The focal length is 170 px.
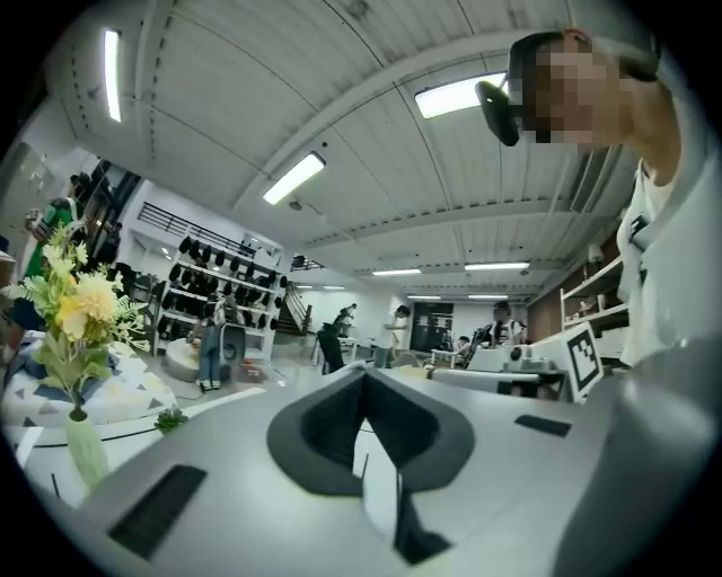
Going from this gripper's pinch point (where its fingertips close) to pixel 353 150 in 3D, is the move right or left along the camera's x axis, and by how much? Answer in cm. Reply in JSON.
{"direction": "left", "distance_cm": 9.9}

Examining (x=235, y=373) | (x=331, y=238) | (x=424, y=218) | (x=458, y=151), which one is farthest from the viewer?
(x=331, y=238)

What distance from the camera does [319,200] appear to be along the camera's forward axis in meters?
2.429

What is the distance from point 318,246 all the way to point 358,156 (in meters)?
2.371

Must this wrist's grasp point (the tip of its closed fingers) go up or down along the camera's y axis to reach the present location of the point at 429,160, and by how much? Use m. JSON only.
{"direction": "up", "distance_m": 1.410}

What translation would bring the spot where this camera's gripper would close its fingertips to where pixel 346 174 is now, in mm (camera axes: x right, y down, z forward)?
(-197, -1464, 1772)

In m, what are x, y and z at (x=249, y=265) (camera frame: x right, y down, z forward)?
(-1.881, -0.372, 2.547)

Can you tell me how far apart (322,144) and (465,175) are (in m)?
1.621

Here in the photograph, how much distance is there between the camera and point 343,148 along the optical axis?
1522 mm

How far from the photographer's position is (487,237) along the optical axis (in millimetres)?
2504

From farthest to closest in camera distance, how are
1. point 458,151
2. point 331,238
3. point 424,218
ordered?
point 331,238 → point 424,218 → point 458,151

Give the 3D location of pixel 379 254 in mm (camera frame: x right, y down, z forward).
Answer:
(414, -794, 3978)

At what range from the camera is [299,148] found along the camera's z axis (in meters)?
1.535

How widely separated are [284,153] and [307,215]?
56.76 inches

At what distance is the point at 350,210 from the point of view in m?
2.597

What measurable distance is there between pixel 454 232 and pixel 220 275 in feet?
12.529

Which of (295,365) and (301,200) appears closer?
(301,200)

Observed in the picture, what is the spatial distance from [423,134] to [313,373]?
12.451 ft

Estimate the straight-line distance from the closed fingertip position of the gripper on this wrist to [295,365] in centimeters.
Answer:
365.4

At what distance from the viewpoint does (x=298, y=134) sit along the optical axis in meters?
1.234

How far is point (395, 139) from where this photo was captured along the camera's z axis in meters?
1.341

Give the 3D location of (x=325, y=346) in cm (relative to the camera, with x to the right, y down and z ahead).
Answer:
(-43.6, 70.5, 194.0)

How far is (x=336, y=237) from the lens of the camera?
3.456 m

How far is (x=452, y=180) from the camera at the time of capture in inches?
66.03

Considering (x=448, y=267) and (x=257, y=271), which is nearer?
(x=257, y=271)

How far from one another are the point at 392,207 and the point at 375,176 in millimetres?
616
